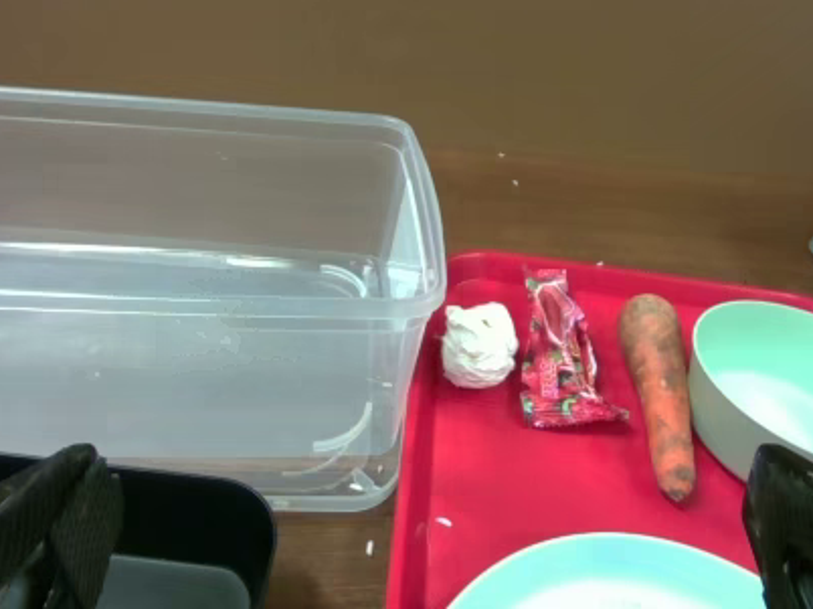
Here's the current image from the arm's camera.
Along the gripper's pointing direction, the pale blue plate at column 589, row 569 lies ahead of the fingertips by 10.2 centimetres.
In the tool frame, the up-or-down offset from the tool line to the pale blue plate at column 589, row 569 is 15.2 centimetres down.
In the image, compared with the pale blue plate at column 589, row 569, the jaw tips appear higher.
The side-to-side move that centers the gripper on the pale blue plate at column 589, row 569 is 6.1 centimetres right.
